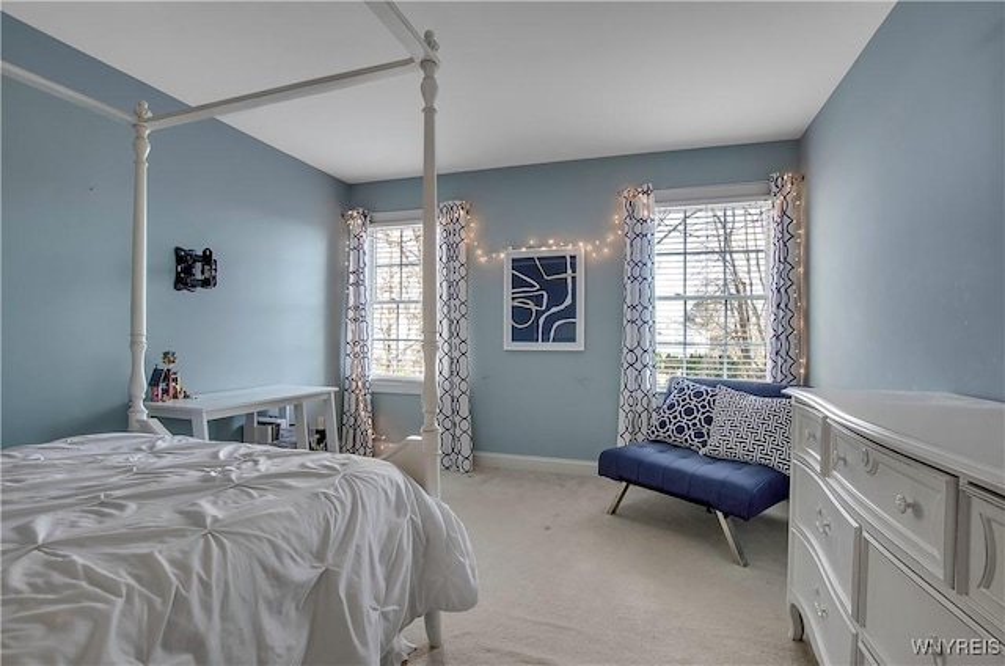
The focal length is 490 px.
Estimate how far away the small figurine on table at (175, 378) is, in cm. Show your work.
Opposite edges: (164, 351), (179, 399)
Actual span ≈ 28.6 cm
Apparent span = √((179 - 164)² + (399 - 351)²) = 50 px
Depth = focal length × actual span / apparent span = 490 × 28.6 / 50 = 280.3 cm
